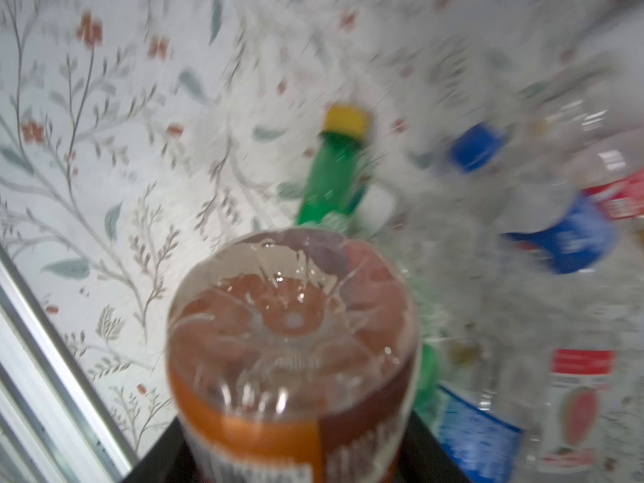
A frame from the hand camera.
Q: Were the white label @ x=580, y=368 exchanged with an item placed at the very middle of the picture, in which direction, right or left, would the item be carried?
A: Right.
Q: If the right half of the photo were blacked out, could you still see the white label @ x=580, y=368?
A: No.
